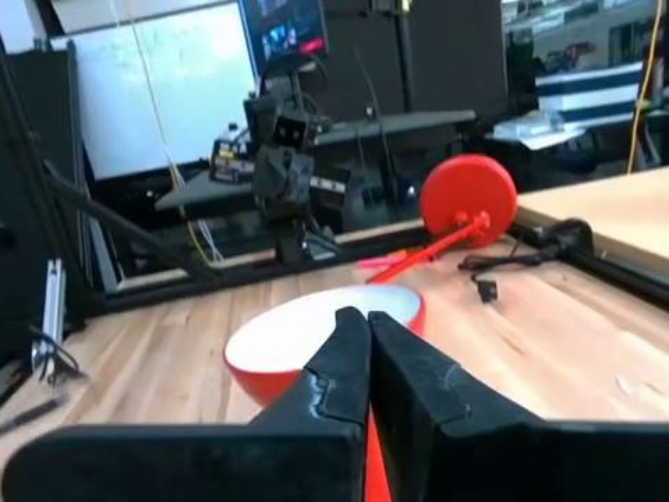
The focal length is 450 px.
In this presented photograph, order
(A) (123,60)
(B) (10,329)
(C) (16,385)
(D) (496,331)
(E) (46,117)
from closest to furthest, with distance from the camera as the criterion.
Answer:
(D) (496,331)
(C) (16,385)
(B) (10,329)
(E) (46,117)
(A) (123,60)

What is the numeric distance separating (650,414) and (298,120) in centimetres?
48.7

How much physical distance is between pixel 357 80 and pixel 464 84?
1.511 metres

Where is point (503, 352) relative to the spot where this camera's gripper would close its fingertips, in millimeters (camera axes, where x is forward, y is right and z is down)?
(333, 156, 79)

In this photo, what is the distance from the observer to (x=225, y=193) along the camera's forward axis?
1.081 meters

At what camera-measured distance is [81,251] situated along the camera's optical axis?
0.731 metres

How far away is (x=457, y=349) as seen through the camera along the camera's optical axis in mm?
462

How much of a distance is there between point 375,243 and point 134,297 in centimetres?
42.6

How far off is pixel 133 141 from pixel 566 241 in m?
2.882

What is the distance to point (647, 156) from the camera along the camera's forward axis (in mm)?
2426

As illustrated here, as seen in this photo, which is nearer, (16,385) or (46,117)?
(16,385)

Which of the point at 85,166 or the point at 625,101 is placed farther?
the point at 85,166

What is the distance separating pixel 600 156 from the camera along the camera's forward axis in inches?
90.29

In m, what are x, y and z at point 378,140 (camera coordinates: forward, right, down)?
(1.040, 0.100, -0.253)

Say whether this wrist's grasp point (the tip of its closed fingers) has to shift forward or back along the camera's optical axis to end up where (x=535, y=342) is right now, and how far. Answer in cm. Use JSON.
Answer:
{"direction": "forward", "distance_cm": 33.9}

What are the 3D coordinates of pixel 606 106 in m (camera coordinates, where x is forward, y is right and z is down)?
(2.193, 1.310, -0.694)

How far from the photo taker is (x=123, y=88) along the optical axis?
282.1cm

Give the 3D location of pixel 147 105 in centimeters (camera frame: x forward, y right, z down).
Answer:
(283.9, -118.7, -92.1)

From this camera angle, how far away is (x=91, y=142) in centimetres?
292.9

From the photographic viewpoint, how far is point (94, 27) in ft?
9.060

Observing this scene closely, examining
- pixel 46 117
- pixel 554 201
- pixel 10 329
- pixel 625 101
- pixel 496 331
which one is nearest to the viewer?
pixel 496 331

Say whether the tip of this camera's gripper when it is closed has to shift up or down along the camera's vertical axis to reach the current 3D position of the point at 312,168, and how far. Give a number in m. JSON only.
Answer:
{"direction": "up", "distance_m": 0.126}

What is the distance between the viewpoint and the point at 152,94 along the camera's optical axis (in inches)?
111.12

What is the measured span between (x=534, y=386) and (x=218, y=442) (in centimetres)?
40.5

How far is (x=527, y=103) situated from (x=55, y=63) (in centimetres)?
281.9

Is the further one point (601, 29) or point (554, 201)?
point (601, 29)

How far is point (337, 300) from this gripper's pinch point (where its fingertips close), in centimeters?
14.8
